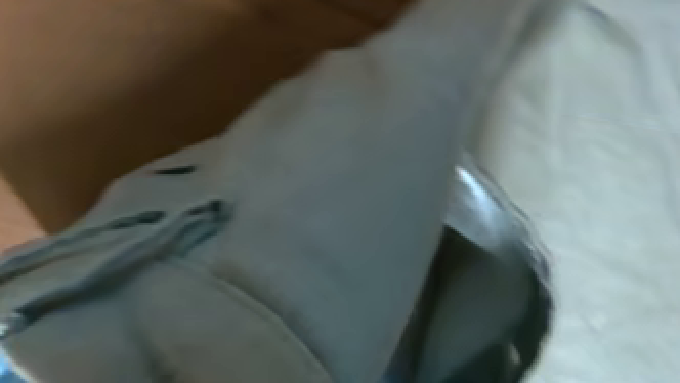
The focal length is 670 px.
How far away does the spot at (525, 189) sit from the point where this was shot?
37cm
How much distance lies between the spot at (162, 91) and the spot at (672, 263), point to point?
30cm
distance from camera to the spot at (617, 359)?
38cm
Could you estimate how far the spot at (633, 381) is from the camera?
38cm
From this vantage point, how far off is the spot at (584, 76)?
36cm
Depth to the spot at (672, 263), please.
37cm
